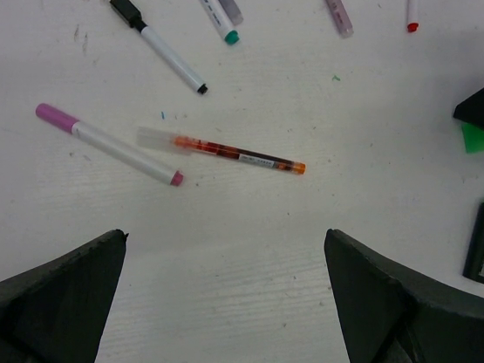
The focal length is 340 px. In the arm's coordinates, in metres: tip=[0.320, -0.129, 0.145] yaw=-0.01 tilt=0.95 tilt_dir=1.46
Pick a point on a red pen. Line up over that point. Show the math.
Red pen: pixel (225, 152)
Where the gripper would land: (212, 226)
Offset right in the image: about 0.009 m
Offset up in the image: about 0.060 m
Image right, in the arm's axes = (cos(yaw), sin(yaw)) = (cos(-0.01), sin(-0.01)) = (1.000, -0.010)
Image up, in the arm's axes = (-sin(yaw), cos(yaw)) = (0.010, 1.000)
Move = offset right * image right + offset up * image up = 0.009 * (1.000, -0.010) + 0.060 * (0.010, 1.000) = (0.010, 0.060) m
Target = tip + move = (0.320, -0.129) + (0.010, 0.060) = (0.330, -0.069) m
Length of the move = sqrt(0.010^2 + 0.060^2) = 0.061 m
Lined up already (within 0.02 m)? 0.061 >= 0.02, so no
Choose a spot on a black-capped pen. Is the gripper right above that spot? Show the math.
Black-capped pen: pixel (157, 42)
Where the gripper would land: (212, 226)
Offset right in the image: about -0.048 m
Offset up in the image: about 0.151 m
Image right, in the arm's axes = (cos(yaw), sin(yaw)) = (cos(-0.01), sin(-0.01)) = (1.000, -0.010)
Image up, in the arm's axes = (-sin(yaw), cos(yaw)) = (0.010, 1.000)
Move = offset right * image right + offset up * image up = -0.048 * (1.000, -0.010) + 0.151 * (0.010, 1.000) = (-0.046, 0.151) m
Target = tip + move = (0.320, -0.129) + (-0.046, 0.151) = (0.274, 0.022) m
Length of the move = sqrt((-0.046)^2 + 0.151^2) = 0.158 m
Lined up (within 0.02 m)? 0.158 >= 0.02, so no
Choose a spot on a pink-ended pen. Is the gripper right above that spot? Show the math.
Pink-ended pen: pixel (107, 143)
Where the gripper would land: (212, 226)
Offset right in the image: about -0.084 m
Offset up in the image: about 0.064 m
Image right, in the arm's axes = (cos(yaw), sin(yaw)) = (cos(-0.01), sin(-0.01)) = (1.000, -0.010)
Image up, in the arm's axes = (-sin(yaw), cos(yaw)) = (0.010, 1.000)
Move = offset right * image right + offset up * image up = -0.084 * (1.000, -0.010) + 0.064 * (0.010, 1.000) = (-0.083, 0.065) m
Target = tip + move = (0.320, -0.129) + (-0.083, 0.065) = (0.237, -0.064) m
Length of the move = sqrt((-0.083)^2 + 0.065^2) = 0.105 m
Lined up (within 0.02 m)? 0.105 >= 0.02, so no
